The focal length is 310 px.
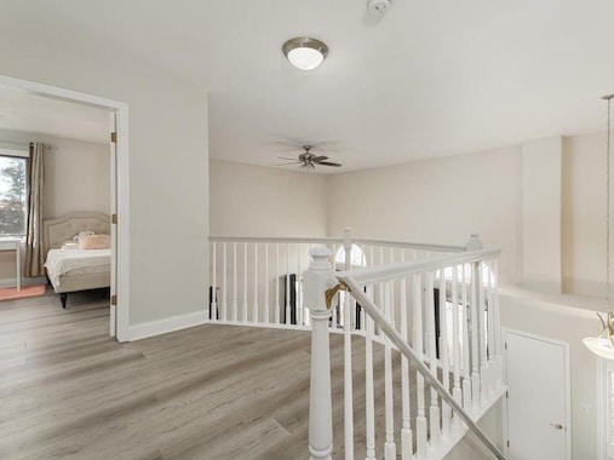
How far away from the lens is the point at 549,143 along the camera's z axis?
466 centimetres

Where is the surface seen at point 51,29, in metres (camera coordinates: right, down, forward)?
(-1.82, -1.45, 2.30)

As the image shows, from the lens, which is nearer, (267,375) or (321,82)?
(267,375)

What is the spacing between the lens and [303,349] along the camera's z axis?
110 inches

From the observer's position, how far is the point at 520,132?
4420 mm

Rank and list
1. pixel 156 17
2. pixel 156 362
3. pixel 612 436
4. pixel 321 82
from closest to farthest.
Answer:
1. pixel 156 17
2. pixel 156 362
3. pixel 321 82
4. pixel 612 436

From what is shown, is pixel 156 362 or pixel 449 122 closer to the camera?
pixel 156 362

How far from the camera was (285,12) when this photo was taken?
6.60ft

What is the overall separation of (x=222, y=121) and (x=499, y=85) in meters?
3.41

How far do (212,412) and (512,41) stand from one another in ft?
10.9

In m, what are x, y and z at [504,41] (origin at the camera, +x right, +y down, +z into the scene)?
(1.52, -1.44, 2.21)

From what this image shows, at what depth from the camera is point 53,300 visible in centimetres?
477

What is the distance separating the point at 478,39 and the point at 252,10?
1663mm

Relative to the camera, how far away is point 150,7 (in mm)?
2029

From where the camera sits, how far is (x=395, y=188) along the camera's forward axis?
7.21 metres

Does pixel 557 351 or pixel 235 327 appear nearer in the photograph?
pixel 235 327

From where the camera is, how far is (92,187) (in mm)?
6314

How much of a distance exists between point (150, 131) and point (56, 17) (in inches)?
39.0

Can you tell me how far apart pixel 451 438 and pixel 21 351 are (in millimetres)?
3431

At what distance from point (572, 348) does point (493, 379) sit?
2.87 metres

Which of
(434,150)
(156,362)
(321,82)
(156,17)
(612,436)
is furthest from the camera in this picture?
(434,150)

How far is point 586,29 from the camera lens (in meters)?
2.04

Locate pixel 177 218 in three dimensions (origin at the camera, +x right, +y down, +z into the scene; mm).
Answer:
(-1274, -123, 3164)
